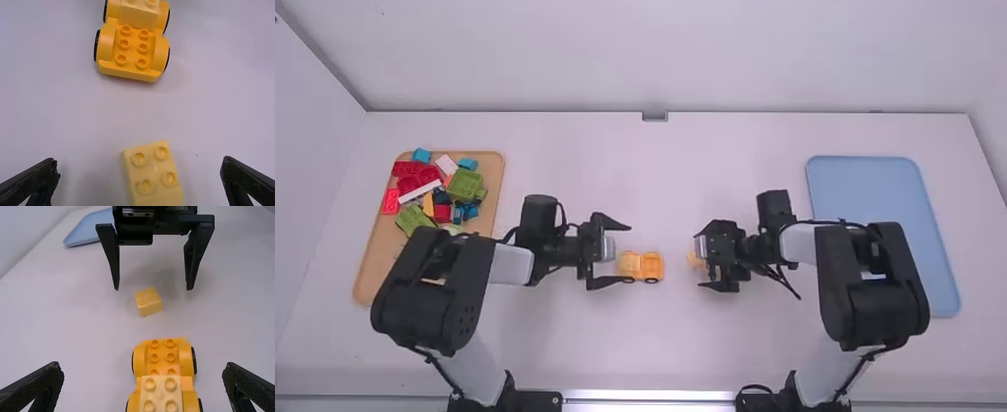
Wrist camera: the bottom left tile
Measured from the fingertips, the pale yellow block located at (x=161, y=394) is two inches away.
